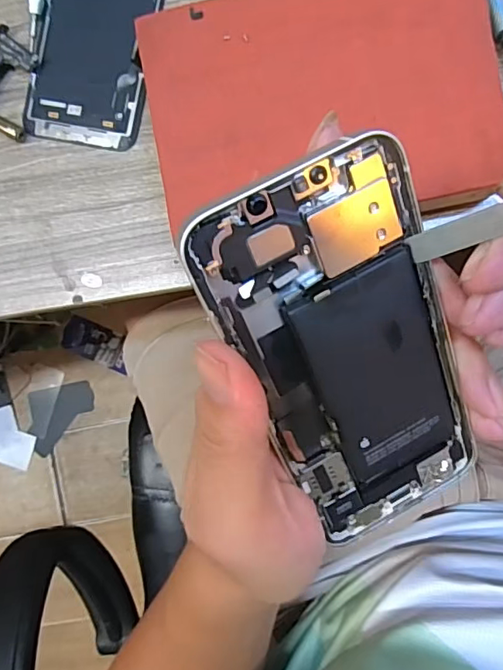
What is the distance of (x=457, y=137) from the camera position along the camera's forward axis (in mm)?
232

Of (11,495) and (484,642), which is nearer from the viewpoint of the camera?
(484,642)

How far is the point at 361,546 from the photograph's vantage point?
1.298 feet

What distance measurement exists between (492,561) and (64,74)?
1.235 ft

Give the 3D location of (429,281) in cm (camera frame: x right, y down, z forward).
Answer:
(5.9, -1.8, 17.4)

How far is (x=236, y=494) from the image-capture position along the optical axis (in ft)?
0.55

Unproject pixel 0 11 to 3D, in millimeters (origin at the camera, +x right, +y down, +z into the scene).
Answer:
(-145, -187, 296)

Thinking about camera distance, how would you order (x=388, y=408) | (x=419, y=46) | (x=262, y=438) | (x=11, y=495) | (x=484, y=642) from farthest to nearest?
(x=11, y=495), (x=484, y=642), (x=419, y=46), (x=388, y=408), (x=262, y=438)

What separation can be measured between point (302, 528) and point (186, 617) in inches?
4.32

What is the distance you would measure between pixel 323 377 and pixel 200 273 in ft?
0.19

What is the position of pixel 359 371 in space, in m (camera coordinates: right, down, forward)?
(0.036, 0.012, 0.179)

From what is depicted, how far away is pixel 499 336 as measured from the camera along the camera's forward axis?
0.18 meters

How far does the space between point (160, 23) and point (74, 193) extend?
0.337 feet

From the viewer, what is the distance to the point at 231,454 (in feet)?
0.53

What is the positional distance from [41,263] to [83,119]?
0.279 ft

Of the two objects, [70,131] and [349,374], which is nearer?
[349,374]

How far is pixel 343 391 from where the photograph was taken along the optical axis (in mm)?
181

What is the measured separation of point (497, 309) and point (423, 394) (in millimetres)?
44

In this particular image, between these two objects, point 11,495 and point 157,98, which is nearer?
point 157,98

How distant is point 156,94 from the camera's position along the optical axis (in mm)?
248

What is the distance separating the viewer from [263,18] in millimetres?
239

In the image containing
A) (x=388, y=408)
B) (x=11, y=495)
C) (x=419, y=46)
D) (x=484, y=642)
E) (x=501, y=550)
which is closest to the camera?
(x=388, y=408)

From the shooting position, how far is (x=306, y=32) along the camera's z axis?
0.781 feet
